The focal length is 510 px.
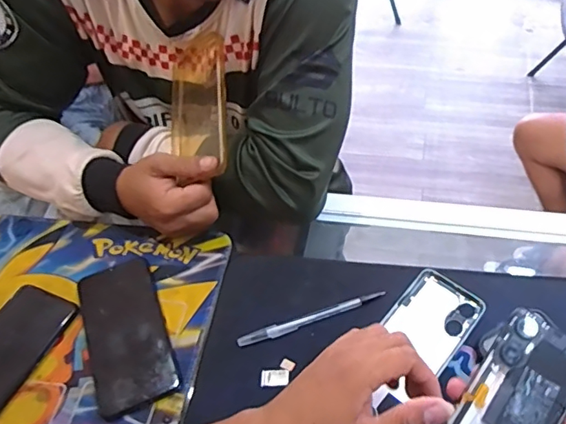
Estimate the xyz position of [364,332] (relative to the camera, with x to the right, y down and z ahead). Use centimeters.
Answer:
(6.9, 10.1, 41.5)

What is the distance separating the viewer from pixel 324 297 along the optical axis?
53.0 cm

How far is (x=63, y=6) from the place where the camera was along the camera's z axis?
0.605 meters

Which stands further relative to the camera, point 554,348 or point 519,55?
point 519,55

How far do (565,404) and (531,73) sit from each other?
2.293 metres

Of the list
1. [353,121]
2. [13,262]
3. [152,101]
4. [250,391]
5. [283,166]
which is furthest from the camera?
[353,121]

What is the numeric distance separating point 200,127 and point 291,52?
0.183 metres

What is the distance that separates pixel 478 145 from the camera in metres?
2.060

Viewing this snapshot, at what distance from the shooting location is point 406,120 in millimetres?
2186

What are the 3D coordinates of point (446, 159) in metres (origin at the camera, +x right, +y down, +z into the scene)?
(0.680, -0.219, 2.031)

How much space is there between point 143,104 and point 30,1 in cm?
15.4

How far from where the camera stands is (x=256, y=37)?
552 millimetres

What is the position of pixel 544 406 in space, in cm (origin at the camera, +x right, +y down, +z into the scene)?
(20.0, 14.9, 36.0)

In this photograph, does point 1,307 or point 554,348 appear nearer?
point 554,348

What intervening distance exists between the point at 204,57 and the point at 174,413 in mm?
386

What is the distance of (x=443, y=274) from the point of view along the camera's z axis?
1.733ft

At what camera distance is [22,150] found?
610 millimetres

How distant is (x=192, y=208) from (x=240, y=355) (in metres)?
0.160

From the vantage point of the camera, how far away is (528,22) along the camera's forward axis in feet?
8.252

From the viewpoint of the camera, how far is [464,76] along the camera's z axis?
2.369m

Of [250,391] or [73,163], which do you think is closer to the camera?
[250,391]

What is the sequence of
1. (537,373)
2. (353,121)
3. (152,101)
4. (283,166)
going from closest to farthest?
(537,373) < (283,166) < (152,101) < (353,121)

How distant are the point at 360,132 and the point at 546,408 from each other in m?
1.855
